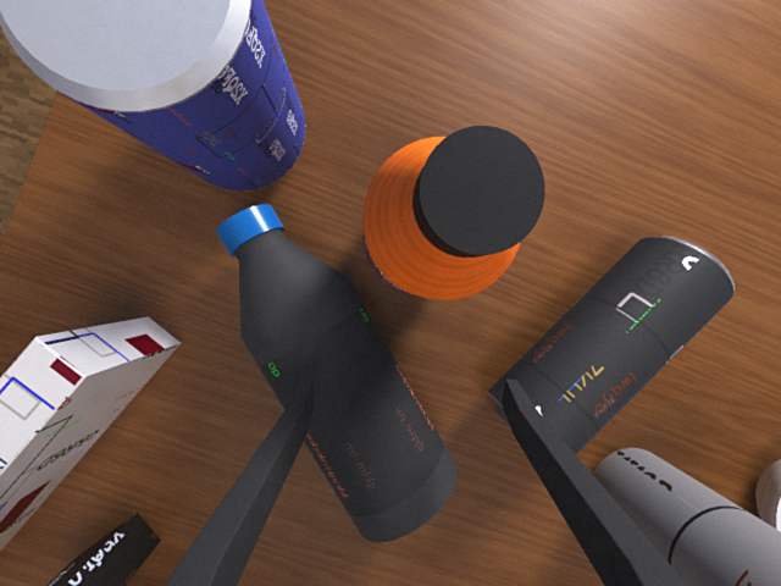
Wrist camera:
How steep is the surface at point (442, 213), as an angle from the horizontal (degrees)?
about 0 deg

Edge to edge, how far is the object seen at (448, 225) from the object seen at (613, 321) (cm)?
about 6.1 centimeters

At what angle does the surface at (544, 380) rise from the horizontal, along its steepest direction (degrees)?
about 49 deg

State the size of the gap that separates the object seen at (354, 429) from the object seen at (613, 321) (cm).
about 3.2 centimeters

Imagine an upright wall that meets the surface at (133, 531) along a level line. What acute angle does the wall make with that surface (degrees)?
about 0 deg

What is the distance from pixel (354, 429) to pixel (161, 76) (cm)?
about 14.5 centimeters

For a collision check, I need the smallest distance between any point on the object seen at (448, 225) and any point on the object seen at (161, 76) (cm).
about 5.4 centimeters

